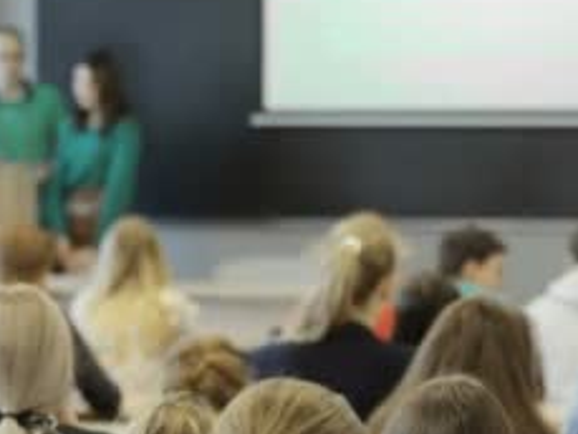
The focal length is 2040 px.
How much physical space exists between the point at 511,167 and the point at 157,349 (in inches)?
135

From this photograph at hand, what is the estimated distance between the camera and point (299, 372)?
481 cm

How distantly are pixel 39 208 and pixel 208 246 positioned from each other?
784 millimetres

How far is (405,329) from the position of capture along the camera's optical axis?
5.28 meters

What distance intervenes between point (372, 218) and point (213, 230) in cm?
361

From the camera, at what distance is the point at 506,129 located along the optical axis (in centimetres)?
892

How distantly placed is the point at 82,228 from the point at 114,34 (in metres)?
0.97

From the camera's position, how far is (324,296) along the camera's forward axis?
193 inches

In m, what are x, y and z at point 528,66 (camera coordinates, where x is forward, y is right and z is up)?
(8.84, 1.04, 0.65)

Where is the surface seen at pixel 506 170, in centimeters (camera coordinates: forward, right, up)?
(895, 95, 20)

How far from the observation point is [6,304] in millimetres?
3723

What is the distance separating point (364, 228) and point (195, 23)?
3831mm

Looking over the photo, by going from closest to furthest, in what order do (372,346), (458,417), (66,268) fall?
(458,417), (372,346), (66,268)

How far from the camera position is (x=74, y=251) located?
28.9ft

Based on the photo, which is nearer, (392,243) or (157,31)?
(392,243)

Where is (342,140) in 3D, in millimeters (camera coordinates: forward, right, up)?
(9118, 237, 344)

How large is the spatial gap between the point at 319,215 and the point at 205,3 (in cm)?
108

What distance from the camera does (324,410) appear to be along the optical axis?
226 cm

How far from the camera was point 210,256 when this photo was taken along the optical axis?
929 cm

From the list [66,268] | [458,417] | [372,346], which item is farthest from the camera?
[66,268]

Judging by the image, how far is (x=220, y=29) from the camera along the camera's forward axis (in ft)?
30.2

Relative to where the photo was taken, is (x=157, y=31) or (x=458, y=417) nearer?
(x=458, y=417)

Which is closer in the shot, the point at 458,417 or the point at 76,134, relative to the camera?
the point at 458,417
